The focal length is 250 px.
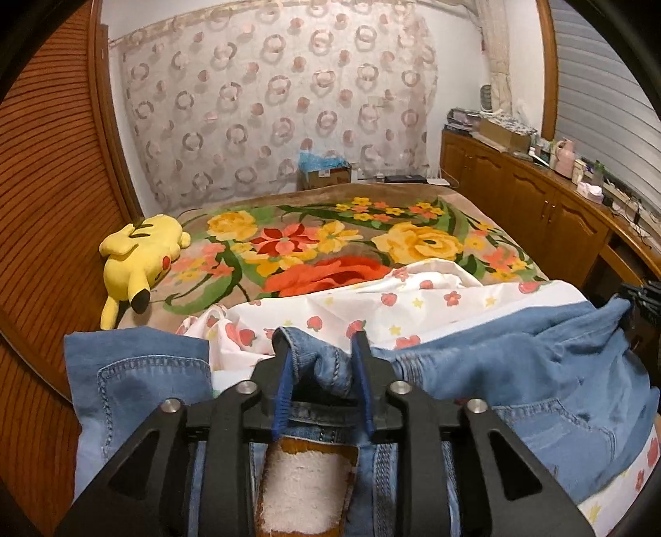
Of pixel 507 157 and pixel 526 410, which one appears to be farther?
pixel 507 157

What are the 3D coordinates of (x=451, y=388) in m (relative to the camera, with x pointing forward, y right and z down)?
(0.162, 0.092, 0.082)

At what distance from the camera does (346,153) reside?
1696 millimetres

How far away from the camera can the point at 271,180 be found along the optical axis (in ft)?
5.62

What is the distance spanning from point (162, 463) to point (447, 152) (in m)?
2.20

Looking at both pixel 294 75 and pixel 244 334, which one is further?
pixel 294 75

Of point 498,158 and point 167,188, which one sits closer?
point 498,158

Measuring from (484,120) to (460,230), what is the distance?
110.7cm

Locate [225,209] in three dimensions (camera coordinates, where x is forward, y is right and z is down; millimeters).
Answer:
(1034, -441, -299)

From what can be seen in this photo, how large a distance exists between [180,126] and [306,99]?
0.88 meters

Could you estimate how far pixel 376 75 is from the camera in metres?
1.36

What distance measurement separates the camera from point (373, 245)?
0.80m

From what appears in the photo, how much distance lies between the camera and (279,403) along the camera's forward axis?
0.07 metres

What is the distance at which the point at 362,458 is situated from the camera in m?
0.12

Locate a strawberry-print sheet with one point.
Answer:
(412,306)

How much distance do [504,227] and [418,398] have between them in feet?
5.58

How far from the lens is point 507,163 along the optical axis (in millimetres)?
1164

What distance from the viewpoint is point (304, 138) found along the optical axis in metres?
1.59
